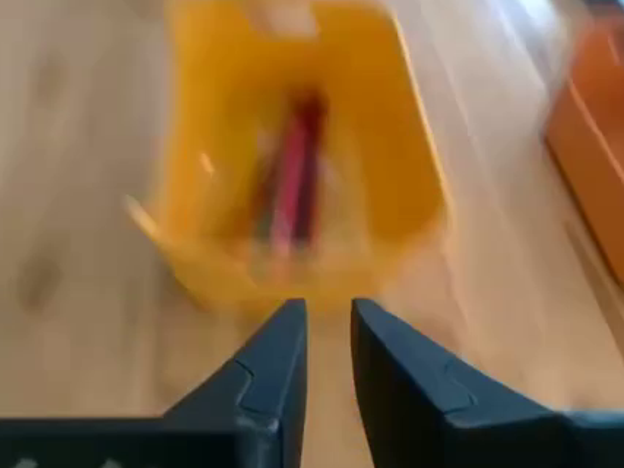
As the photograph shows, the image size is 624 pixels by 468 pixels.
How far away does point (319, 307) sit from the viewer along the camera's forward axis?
26.9cm

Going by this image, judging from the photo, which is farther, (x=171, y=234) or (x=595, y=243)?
(x=595, y=243)

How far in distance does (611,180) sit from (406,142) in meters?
0.13

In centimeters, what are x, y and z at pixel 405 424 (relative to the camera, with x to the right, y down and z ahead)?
(1.4, 2.8, 7.1)

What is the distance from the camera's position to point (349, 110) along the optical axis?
0.36 meters

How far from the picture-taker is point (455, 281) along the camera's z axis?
0.30 meters

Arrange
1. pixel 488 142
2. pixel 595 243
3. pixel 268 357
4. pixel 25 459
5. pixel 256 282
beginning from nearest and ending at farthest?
pixel 25 459
pixel 268 357
pixel 256 282
pixel 595 243
pixel 488 142

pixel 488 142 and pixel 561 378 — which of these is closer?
pixel 561 378

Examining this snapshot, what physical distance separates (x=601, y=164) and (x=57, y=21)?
44.7 cm

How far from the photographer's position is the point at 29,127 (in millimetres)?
331

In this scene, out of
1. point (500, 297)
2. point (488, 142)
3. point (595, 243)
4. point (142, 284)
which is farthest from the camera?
point (488, 142)

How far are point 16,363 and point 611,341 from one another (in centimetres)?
33.7

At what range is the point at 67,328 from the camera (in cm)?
25.0

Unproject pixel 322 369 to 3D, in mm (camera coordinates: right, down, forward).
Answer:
(5, 73, 256)

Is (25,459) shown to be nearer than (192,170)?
Yes

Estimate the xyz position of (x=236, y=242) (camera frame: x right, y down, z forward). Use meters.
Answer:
(-0.048, 0.005, 0.294)

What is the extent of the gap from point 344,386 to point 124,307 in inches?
5.08

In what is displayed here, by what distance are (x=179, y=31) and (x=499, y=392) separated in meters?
0.29

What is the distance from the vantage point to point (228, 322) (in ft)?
0.87

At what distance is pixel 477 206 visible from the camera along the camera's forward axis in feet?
1.12

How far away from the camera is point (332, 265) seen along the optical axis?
8.92 inches

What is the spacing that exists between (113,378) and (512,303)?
0.24 m

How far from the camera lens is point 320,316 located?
0.898 ft
